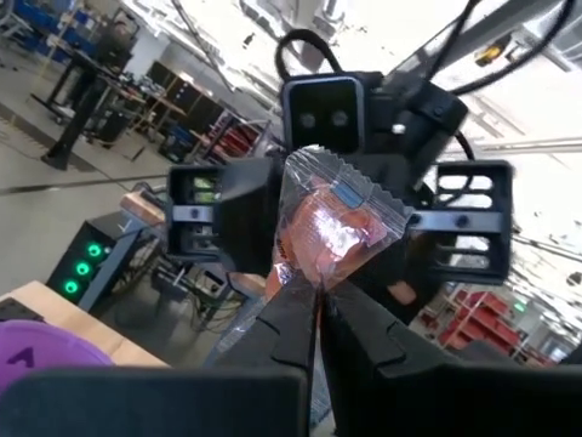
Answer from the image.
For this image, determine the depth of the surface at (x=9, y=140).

About 362.3 centimetres from the camera.

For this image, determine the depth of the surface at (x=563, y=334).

About 411.5 centimetres from the camera.

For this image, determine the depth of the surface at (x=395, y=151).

About 25.5 centimetres from the camera.

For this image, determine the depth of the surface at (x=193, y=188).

About 23.9 centimetres from the camera.

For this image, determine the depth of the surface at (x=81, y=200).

About 351.8 centimetres from the camera.

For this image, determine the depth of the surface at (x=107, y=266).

About 163.6 centimetres from the camera.

